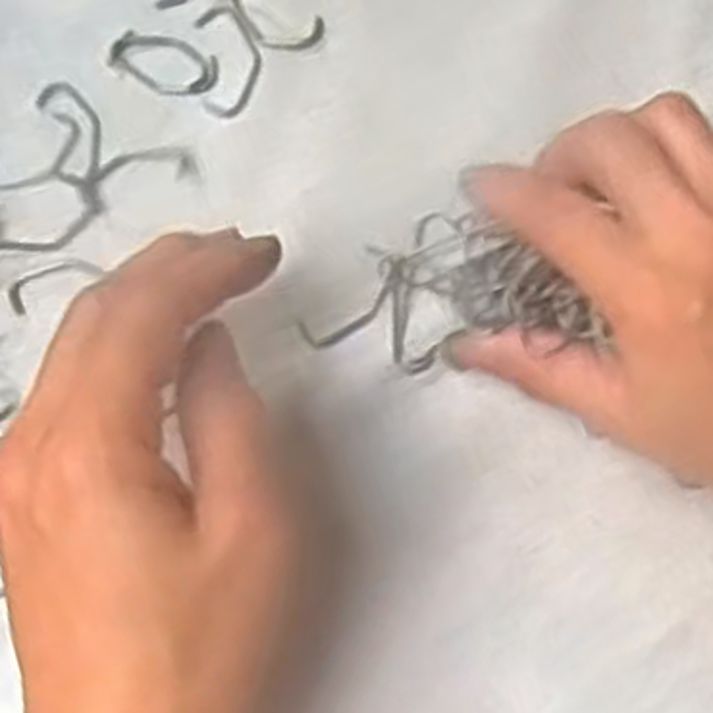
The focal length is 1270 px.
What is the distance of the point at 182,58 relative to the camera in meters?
0.410

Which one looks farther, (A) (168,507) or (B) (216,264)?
(B) (216,264)

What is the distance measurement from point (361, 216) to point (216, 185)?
1.80 inches

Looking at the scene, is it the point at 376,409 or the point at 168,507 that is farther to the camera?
the point at 376,409

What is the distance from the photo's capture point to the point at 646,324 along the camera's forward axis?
1.091 ft

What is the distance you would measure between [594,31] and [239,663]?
23.7cm

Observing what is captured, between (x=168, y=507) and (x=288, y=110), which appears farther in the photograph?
(x=288, y=110)

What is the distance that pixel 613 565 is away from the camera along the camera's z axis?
1.204ft

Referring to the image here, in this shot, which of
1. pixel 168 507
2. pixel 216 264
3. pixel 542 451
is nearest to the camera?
pixel 168 507

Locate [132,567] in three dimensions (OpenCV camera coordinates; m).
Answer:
(-0.047, 0.044, 0.270)

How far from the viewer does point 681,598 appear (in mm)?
364

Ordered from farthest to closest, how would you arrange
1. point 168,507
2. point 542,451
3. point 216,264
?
point 542,451 → point 216,264 → point 168,507

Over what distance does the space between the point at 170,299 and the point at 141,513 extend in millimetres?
54

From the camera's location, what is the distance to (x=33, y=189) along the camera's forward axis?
1.322ft

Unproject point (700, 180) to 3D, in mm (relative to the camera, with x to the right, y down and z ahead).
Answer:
(94, -48, 345)

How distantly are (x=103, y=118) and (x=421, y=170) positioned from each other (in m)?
0.102

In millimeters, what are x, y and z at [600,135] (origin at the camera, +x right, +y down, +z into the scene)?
(68, -61, 351)

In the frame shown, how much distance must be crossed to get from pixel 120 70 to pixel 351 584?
0.585 feet

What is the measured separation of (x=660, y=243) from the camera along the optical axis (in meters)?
0.333

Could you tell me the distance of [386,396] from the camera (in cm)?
38.0

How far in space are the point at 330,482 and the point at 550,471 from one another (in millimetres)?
65

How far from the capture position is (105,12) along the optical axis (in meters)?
0.417

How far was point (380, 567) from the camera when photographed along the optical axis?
36.9cm
